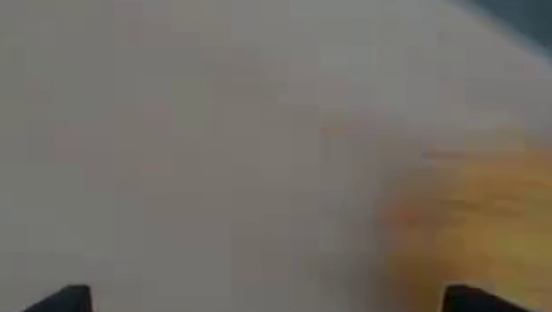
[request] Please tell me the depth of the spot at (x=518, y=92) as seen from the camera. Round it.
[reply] The spot at (x=518, y=92) is at a depth of 0.27 meters.
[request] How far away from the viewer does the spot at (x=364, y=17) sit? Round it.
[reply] The camera is separated from the spot at (x=364, y=17) by 0.26 meters.
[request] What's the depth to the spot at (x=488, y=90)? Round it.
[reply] The spot at (x=488, y=90) lies at roughly 0.27 meters from the camera.
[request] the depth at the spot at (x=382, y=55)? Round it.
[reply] In this image, the depth of the spot at (x=382, y=55) is roughly 0.26 meters.
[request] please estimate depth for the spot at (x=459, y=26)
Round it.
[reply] The spot at (x=459, y=26) appears at a camera distance of 0.27 meters.
